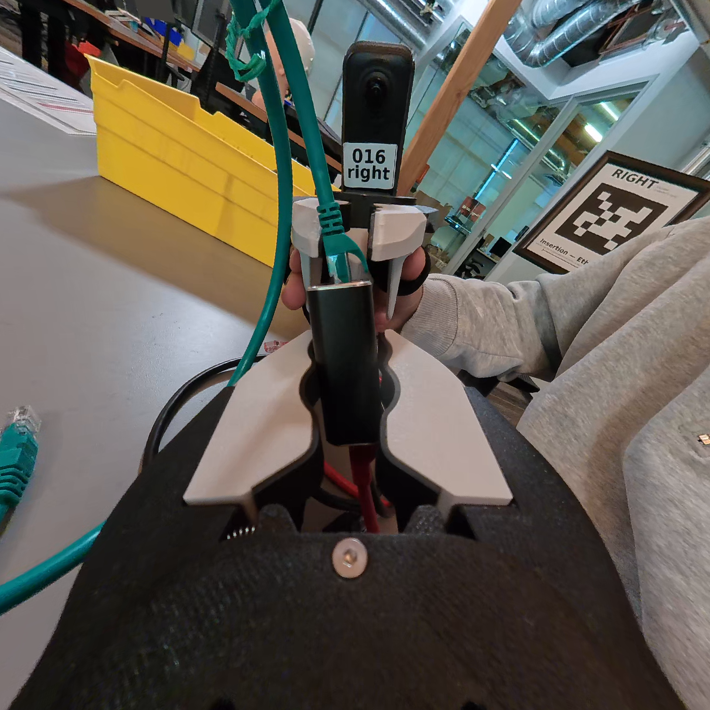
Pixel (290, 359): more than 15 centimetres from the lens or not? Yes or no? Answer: no
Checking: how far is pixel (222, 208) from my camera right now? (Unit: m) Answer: The depth is 0.341 metres.
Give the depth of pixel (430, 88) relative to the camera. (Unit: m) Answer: 4.999 metres from the camera.
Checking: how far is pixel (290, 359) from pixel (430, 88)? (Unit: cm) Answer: It's about 675.8 centimetres.
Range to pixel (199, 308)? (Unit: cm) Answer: Close to 25.1 centimetres.
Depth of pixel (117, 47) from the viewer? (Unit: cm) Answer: I'd estimate 224.6 centimetres.
